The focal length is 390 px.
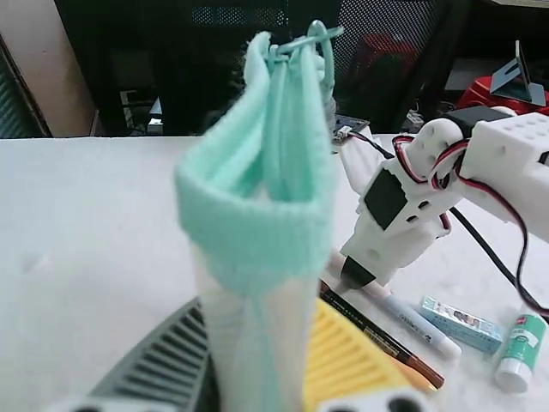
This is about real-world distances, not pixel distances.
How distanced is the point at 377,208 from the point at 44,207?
30.2 centimetres

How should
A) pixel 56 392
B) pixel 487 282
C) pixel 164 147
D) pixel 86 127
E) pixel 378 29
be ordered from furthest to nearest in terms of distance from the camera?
pixel 86 127 → pixel 378 29 → pixel 164 147 → pixel 487 282 → pixel 56 392

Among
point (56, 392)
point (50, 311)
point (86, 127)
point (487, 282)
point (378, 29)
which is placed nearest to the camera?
point (56, 392)

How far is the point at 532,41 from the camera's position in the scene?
62.24 inches

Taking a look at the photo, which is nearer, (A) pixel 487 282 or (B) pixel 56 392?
(B) pixel 56 392

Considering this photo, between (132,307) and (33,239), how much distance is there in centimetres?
11.9

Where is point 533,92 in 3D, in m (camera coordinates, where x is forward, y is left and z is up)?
(1.366, -0.910, 0.400)

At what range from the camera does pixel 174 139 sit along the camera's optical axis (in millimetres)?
464

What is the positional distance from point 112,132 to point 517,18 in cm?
161.9

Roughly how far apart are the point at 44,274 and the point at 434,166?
293 millimetres

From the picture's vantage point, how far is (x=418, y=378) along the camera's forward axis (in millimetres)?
257

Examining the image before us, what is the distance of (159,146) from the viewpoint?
451mm

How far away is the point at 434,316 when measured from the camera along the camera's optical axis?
28.6cm

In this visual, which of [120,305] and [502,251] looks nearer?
[120,305]

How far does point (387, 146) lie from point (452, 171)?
29.7 cm

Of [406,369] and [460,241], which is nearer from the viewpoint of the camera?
[406,369]

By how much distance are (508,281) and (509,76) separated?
1.39 metres

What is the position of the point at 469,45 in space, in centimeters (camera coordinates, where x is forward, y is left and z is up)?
(163.7, -82.0, 67.7)

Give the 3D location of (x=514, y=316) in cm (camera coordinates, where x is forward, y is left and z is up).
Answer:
(30.6, -18.8, -8.7)

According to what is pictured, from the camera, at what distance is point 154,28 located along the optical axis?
521mm

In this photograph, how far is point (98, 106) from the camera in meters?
1.29

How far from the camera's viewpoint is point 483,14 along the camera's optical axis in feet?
5.04

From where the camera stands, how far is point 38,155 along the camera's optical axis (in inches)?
16.50
